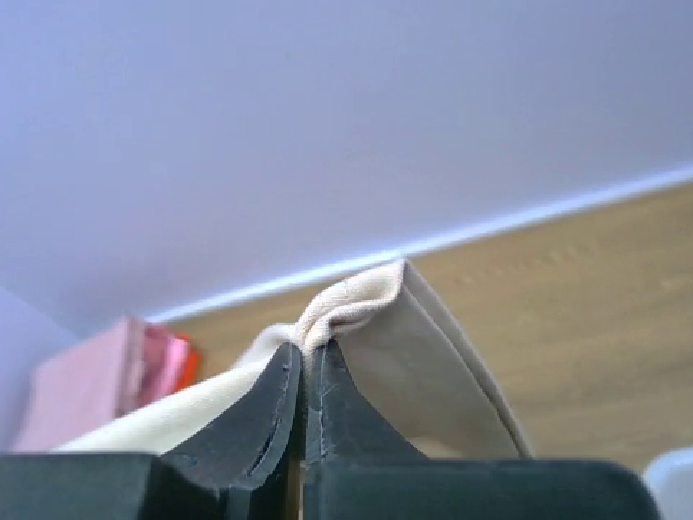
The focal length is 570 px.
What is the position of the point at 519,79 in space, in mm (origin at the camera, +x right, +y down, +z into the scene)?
(182, -189, 607)

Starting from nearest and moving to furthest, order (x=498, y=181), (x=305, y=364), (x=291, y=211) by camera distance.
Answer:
1. (x=305, y=364)
2. (x=498, y=181)
3. (x=291, y=211)

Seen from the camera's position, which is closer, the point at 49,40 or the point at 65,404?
the point at 49,40

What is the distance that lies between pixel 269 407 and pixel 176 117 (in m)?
0.626

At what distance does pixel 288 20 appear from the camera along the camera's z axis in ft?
1.866

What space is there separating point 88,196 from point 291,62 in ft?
1.168

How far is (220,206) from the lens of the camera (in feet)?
2.516

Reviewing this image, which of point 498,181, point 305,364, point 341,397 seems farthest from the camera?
point 498,181

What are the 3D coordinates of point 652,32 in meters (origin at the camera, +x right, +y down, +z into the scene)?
(0.296, -0.220, 0.561)

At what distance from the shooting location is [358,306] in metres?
0.140

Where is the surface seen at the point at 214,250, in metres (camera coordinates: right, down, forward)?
(-0.195, -0.013, 0.839)

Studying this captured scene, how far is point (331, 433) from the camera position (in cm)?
8.4

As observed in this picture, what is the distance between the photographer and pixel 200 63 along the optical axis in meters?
0.608

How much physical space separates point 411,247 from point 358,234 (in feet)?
0.250

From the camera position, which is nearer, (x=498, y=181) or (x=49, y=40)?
(x=49, y=40)

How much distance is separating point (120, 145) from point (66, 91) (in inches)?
3.37

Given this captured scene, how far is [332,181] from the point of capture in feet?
2.383

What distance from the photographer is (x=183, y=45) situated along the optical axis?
0.592 metres

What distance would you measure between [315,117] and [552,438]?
426mm

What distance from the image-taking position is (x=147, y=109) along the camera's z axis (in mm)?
654

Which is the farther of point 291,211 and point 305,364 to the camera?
point 291,211

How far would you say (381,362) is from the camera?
15.8 centimetres

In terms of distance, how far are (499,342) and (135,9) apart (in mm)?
523
